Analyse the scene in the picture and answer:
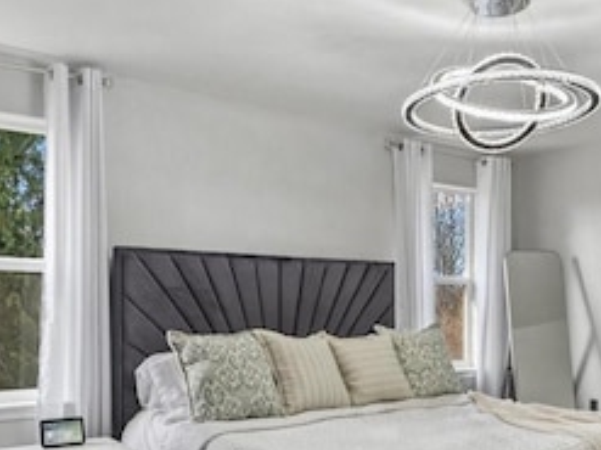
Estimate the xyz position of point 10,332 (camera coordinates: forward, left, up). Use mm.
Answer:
(3700, 1538, -593)

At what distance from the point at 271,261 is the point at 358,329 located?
84cm

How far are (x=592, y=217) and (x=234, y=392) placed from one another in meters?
3.51

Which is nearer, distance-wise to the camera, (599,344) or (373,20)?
(373,20)

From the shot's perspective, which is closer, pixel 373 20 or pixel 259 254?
pixel 373 20

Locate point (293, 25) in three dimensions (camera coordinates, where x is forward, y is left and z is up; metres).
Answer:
(3.27, 0.02, 0.89)

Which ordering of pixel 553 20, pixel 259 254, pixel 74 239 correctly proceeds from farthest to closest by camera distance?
pixel 259 254 → pixel 74 239 → pixel 553 20

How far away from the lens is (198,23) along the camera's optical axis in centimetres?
329

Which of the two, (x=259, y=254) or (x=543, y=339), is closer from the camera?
(x=259, y=254)

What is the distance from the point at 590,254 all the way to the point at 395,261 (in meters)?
1.63

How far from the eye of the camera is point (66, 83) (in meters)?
3.83

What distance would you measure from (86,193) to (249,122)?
125cm

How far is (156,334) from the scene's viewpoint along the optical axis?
381 centimetres

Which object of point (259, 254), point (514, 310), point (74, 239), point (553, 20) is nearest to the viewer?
point (553, 20)

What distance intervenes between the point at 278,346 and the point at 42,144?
5.51ft

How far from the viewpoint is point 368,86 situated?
4117 millimetres

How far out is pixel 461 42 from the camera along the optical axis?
11.3 feet

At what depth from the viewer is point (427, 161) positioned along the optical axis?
209 inches

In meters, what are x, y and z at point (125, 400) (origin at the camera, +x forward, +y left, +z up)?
(3.69, 0.95, -0.97)

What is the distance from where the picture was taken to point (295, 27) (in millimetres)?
3302

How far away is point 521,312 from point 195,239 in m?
2.68

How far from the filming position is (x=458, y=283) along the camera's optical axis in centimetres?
557

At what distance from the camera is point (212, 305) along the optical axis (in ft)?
13.2
